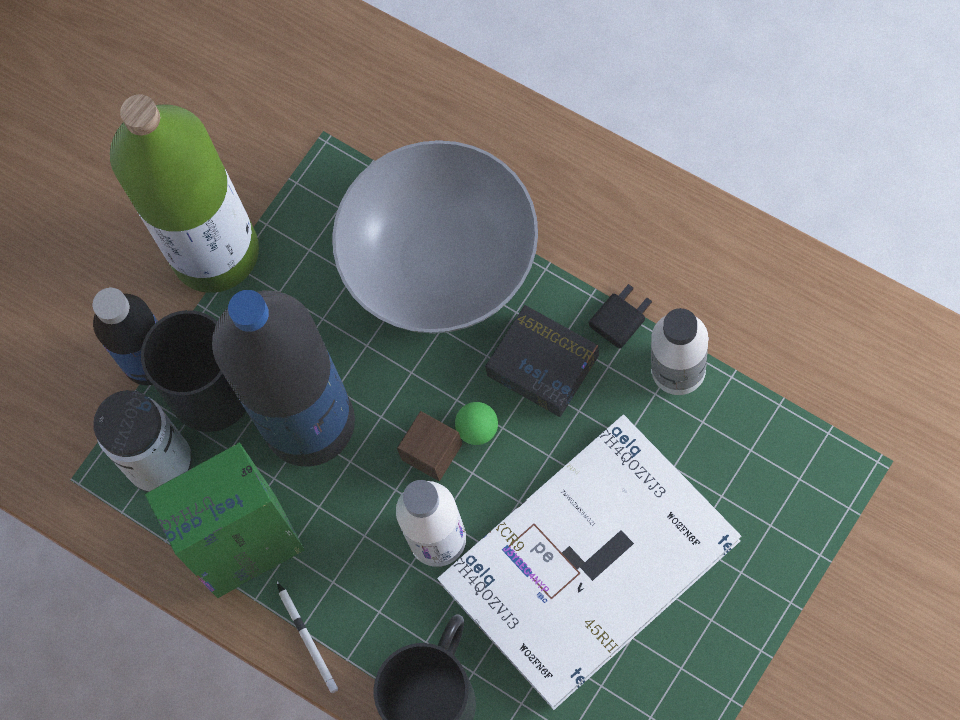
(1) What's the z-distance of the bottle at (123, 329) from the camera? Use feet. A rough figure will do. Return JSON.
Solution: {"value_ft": 6}
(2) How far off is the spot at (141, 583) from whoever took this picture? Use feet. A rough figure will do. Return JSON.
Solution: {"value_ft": 6}
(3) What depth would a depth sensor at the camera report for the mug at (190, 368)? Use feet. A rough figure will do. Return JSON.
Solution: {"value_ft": 6}
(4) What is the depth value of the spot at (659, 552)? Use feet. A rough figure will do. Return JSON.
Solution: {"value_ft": 6}
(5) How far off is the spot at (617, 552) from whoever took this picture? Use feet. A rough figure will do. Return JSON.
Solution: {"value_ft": 6}
